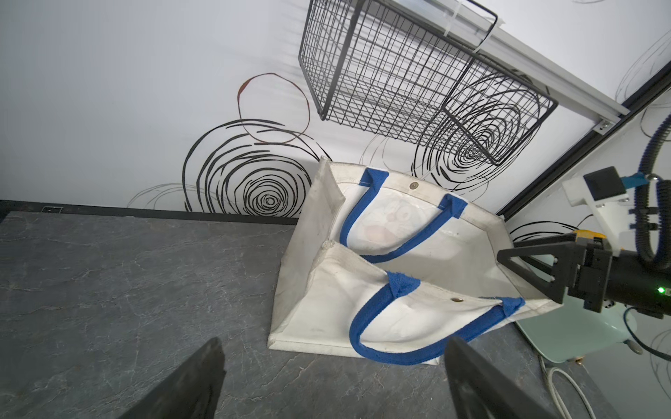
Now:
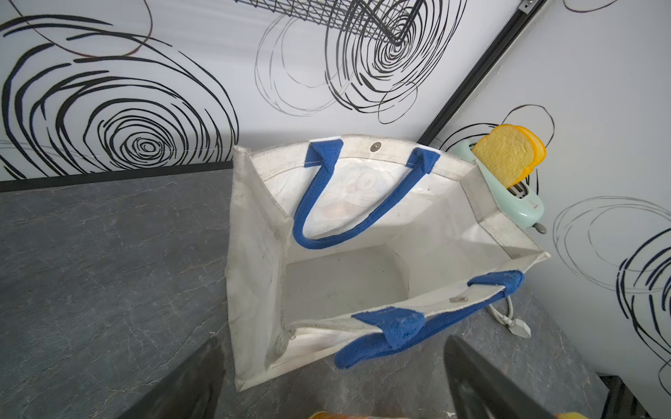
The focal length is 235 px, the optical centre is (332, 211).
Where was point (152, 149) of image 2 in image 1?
[272, 203]
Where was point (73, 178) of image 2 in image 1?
[217, 216]
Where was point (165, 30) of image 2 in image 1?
[313, 130]
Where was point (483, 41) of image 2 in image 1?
[556, 151]
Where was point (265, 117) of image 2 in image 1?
hidden
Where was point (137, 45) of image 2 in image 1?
[293, 137]
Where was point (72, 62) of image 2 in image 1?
[253, 144]
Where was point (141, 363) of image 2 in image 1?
[249, 379]
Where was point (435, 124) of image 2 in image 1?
[501, 214]
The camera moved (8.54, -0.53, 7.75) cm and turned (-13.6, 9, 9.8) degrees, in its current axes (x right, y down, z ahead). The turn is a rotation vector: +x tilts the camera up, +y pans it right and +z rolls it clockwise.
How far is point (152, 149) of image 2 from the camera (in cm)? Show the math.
In image 1: (272, 203)
Lens distortion: small
Corrected for the turn = (272, 203) rotated by (13.6, -9, -9.8) degrees = (222, 159)
Shift in x = 222 − 152 = 70 px
Pixels from centre = 222 − 332 = -110 px
Depth = (focal length × move right − pixels from centre × move ahead) ÷ shift = (235 × 8.54 − (-110) × 7.75) ÷ 70 = (2006.9 − (-852.5)) ÷ 70 = 2859.4 ÷ 70 = 40.8 cm
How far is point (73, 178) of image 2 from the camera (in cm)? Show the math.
In image 1: (217, 216)
Lens distortion: small
Corrected for the turn = (217, 216) rotated by (13.6, -9, -9.8) degrees = (163, 183)
Shift in x = 163 − 73 = 90 px
Pixels from centre = 163 − 332 = -169 px
Depth = (focal length × move right − pixels from centre × move ahead) ÷ shift = (235 × 8.54 − (-169) × 7.75) ÷ 90 = (2006.9 − (-1309.75)) ÷ 90 = 3316.65 ÷ 90 = 36.9 cm
